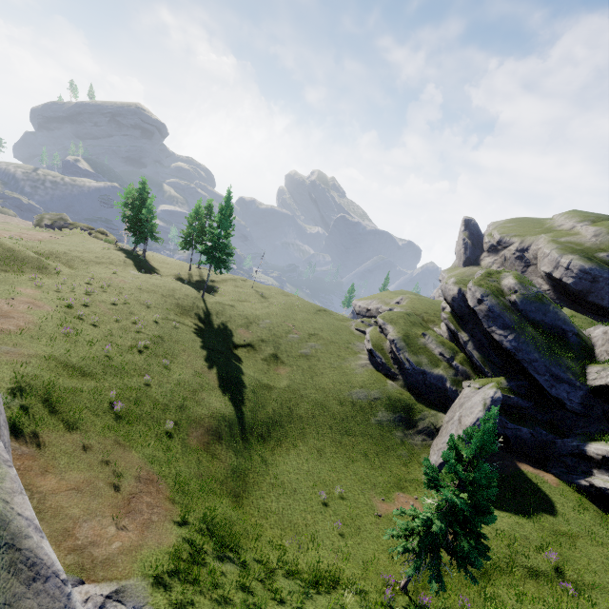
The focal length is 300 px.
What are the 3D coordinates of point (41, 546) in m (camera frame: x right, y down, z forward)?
(-2.70, 2.48, 3.12)

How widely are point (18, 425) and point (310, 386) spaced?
24.1 metres

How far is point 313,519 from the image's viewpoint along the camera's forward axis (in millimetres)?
19734

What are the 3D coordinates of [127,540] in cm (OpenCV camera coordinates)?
(-680, 906, 1166)

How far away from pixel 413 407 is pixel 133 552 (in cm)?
2742

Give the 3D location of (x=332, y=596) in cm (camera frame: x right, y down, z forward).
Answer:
(127, 1319, 1377)

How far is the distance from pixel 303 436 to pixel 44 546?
85.2 feet

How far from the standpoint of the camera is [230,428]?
77.7 feet

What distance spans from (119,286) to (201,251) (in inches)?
413

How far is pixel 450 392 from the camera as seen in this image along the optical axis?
3219cm

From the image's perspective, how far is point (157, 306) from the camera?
34.6 metres

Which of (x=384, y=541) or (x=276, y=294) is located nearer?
(x=384, y=541)

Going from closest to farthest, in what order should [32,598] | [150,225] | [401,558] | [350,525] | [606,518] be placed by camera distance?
1. [32,598]
2. [401,558]
3. [350,525]
4. [606,518]
5. [150,225]

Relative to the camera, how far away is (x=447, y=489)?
13.2m

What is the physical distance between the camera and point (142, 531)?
12.6 meters

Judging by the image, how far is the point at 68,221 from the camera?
66.8 m

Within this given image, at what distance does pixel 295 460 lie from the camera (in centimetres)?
2478

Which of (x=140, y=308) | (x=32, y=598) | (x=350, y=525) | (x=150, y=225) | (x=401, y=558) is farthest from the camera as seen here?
(x=150, y=225)

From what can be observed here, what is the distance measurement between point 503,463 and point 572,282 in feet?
109

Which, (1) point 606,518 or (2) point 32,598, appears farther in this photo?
(1) point 606,518

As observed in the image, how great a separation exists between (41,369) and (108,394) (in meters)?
3.88

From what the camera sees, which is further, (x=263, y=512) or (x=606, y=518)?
(x=606, y=518)

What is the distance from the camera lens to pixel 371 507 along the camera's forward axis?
2173 centimetres
